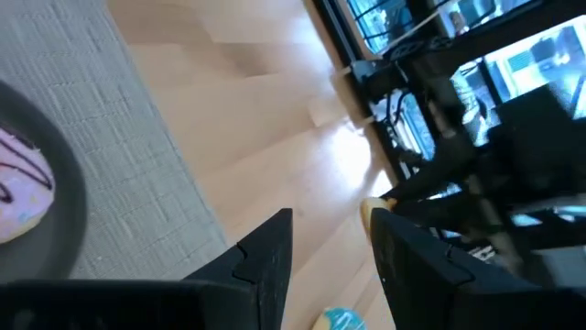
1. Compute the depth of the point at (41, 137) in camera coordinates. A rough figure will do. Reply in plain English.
I'd estimate 19 cm.
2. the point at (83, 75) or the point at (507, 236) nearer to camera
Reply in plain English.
Should be the point at (507, 236).
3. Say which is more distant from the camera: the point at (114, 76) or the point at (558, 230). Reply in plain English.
The point at (558, 230) is more distant.
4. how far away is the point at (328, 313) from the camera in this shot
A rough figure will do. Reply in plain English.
About 33 cm from the camera.
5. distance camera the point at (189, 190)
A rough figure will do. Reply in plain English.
The camera is 27 cm from the point at (189, 190).
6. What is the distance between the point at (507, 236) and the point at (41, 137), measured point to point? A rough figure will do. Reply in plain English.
Roughly 31 cm.
